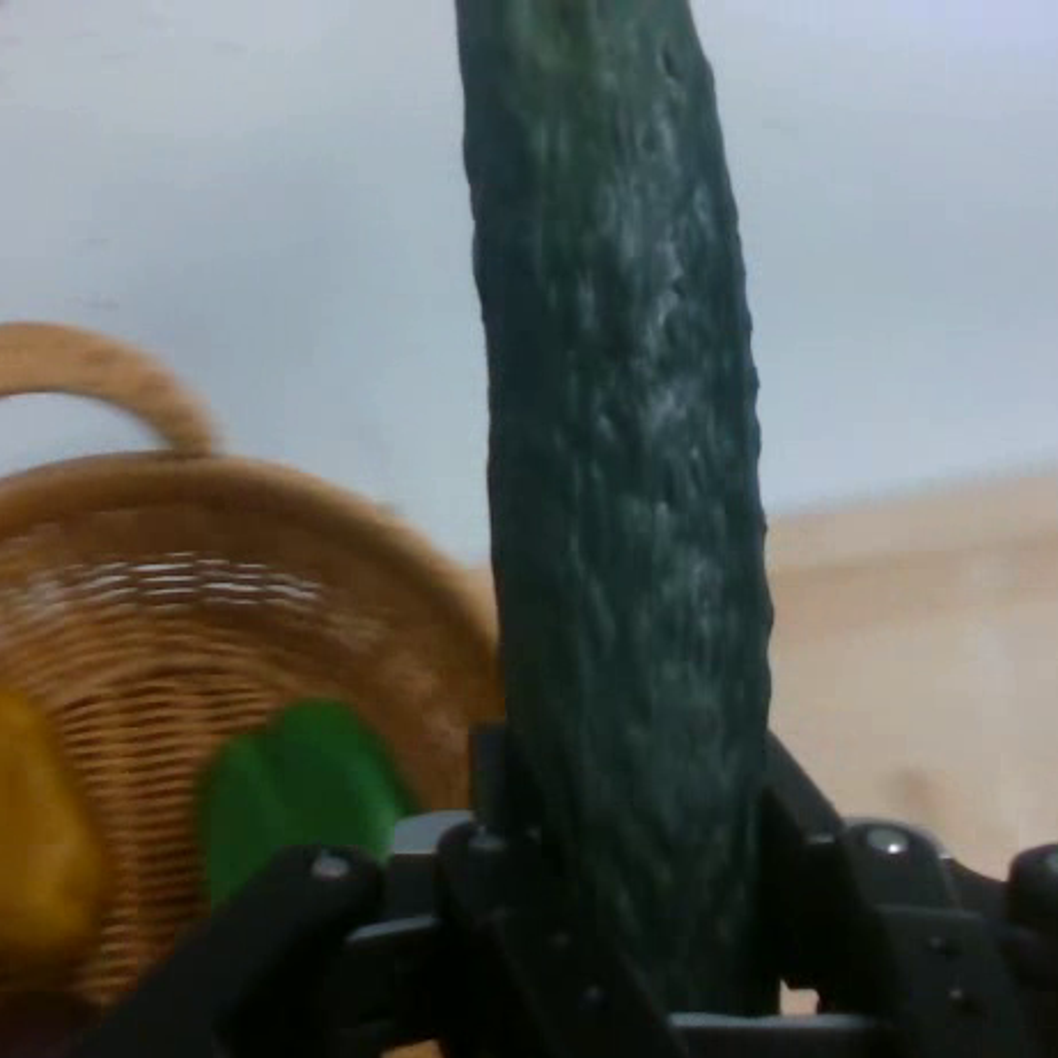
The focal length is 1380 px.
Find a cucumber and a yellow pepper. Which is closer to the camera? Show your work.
Cucumber: pixel (627, 506), depth ~ 14.0 cm
Yellow pepper: pixel (3, 813), depth ~ 39.6 cm
Depths: 14.0 < 39.6
Closer to the camera: cucumber
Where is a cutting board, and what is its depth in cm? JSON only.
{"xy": [946, 620], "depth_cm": 45.6}
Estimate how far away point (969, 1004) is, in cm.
10.4
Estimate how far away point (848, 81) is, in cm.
55.8
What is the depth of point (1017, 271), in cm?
51.4
